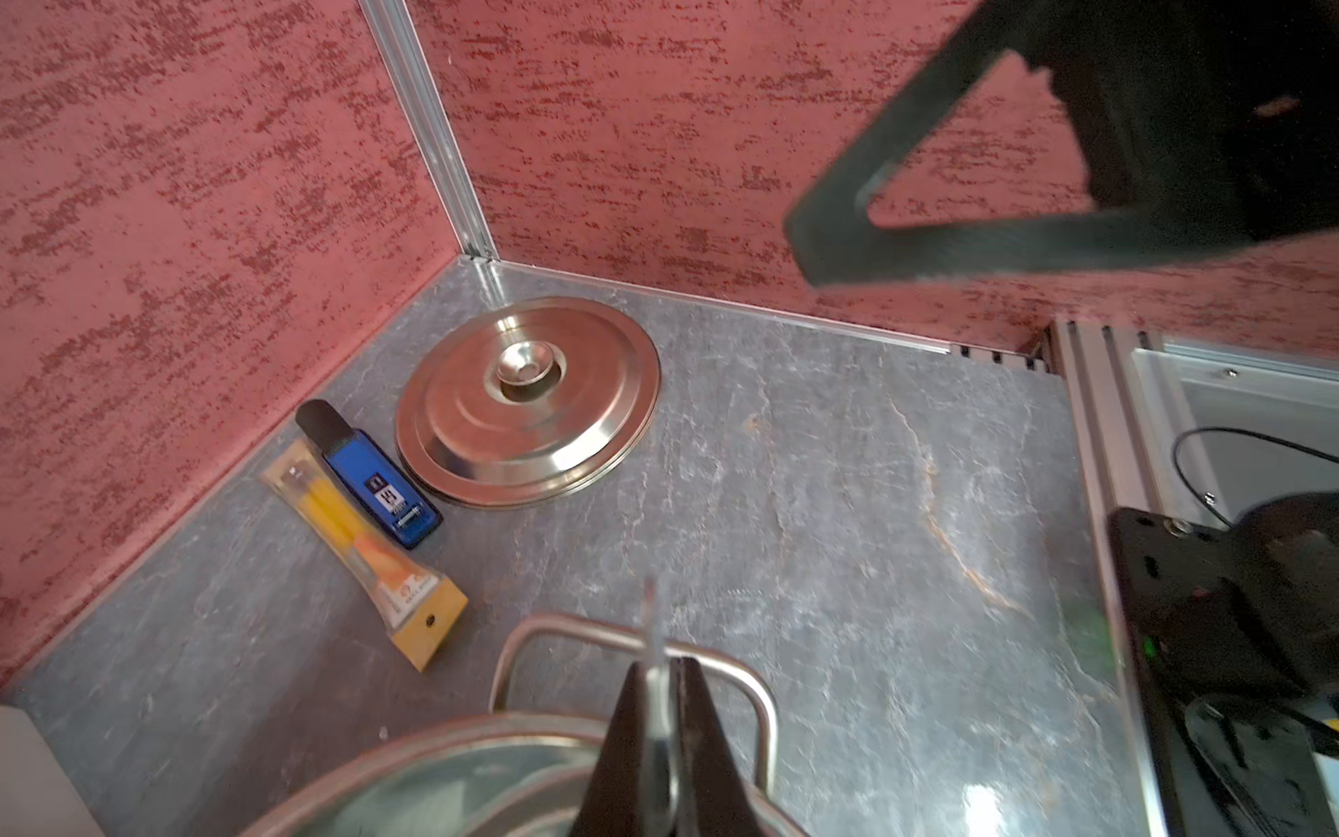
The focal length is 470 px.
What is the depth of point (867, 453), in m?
0.41
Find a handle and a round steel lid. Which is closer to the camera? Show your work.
Handle: pixel (607, 635), depth ~ 16.3 cm
Round steel lid: pixel (527, 402), depth ~ 44.6 cm
Comparison: 16.3 < 44.6
Answer: handle
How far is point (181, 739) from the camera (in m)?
0.31
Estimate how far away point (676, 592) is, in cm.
34.5
